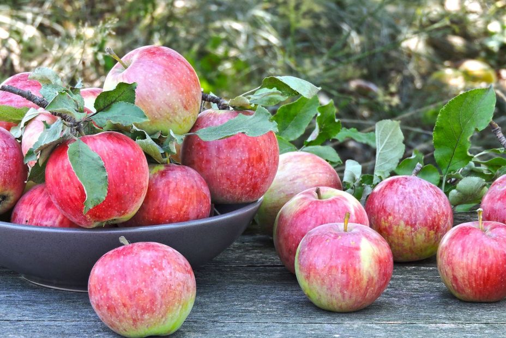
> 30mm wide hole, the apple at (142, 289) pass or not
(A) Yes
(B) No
B
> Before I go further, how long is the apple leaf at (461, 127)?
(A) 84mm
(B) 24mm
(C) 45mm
A
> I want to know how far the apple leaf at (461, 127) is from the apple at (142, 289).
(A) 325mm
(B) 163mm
A
